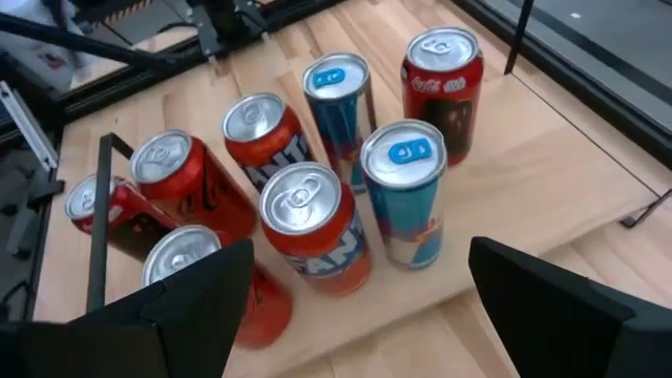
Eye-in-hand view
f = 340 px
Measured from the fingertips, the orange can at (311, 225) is 10.1 cm away.
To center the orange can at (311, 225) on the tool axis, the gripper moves 2.3 cm left and 3.6 cm down.
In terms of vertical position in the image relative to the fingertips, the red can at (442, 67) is further up.
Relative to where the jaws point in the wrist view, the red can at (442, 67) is 5.3 cm up.
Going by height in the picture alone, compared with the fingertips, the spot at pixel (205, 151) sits higher.
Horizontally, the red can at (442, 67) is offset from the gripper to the right.
